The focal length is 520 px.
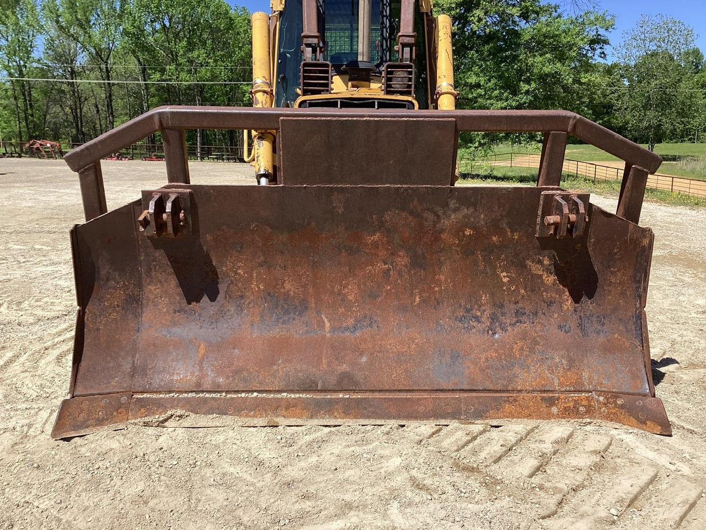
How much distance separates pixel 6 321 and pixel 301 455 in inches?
125

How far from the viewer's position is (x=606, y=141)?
2512mm

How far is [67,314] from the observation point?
436 centimetres

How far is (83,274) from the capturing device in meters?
2.56

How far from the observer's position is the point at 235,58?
37031mm

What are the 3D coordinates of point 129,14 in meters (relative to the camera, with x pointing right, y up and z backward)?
(-14.97, 16.82, -35.19)

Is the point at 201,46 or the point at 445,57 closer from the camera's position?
the point at 445,57

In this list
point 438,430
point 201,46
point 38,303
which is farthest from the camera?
point 201,46

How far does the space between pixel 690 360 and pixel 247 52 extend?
3897 cm

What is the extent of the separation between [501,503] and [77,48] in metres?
46.0

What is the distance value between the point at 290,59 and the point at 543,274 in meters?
3.22

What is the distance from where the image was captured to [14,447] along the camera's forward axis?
236 centimetres

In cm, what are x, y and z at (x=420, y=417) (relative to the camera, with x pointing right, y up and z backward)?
(32, -73, -252)

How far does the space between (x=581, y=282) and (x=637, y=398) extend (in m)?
0.61

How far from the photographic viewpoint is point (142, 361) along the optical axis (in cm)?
256

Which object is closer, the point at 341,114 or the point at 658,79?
the point at 341,114

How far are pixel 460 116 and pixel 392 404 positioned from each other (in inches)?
55.8

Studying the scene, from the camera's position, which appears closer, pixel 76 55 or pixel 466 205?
pixel 466 205

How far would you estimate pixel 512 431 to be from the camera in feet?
8.09

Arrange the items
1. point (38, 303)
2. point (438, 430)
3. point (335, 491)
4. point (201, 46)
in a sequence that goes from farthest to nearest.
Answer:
point (201, 46) > point (38, 303) > point (438, 430) > point (335, 491)

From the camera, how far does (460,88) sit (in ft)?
61.6

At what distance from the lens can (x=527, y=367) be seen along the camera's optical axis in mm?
2604

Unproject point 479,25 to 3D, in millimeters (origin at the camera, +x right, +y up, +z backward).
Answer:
(4341, 8199, -17984)
